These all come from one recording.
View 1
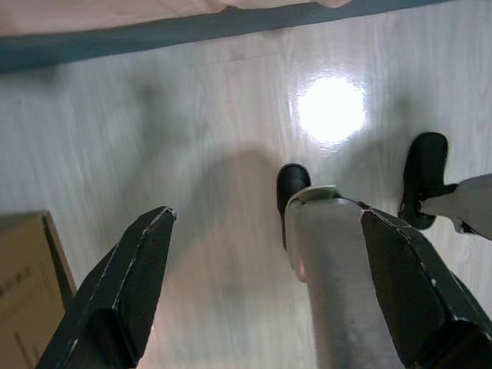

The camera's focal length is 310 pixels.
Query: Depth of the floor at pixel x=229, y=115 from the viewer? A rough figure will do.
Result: 627 millimetres.
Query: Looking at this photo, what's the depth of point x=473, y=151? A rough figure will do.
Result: 611 millimetres.
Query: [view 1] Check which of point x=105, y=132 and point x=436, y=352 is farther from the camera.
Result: Point x=105, y=132.
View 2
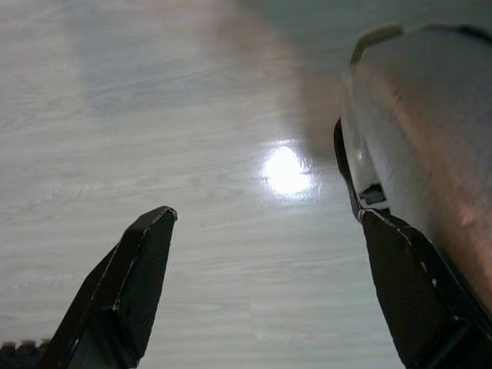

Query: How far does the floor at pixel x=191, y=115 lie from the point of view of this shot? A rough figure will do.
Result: 529 millimetres.
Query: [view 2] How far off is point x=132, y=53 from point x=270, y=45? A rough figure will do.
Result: 224 millimetres.
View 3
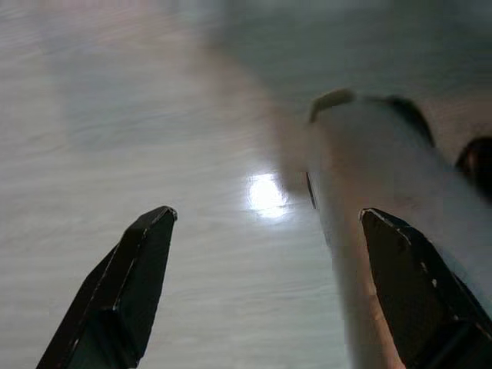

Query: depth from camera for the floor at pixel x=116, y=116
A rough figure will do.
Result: 536 millimetres.
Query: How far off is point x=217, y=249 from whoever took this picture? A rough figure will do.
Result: 580 millimetres.
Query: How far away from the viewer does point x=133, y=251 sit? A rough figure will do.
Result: 78 millimetres.
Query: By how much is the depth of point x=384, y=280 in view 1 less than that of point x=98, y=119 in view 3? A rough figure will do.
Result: 445 millimetres.
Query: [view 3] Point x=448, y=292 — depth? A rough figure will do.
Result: 70 millimetres.
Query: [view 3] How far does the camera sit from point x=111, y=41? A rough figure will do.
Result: 510 millimetres.
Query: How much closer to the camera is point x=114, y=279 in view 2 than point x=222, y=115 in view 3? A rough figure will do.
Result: 454 millimetres.
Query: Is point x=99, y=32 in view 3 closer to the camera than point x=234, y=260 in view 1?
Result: Yes.
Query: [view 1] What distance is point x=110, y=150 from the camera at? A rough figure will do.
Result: 647 millimetres.
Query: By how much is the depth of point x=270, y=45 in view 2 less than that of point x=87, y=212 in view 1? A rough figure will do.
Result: 190 millimetres.
